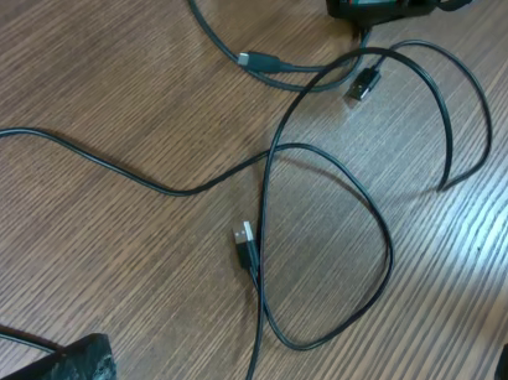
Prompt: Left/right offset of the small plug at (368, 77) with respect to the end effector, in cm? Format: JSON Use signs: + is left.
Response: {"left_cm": -4.6}

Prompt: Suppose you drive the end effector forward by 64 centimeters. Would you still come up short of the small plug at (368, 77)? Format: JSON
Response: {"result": false}

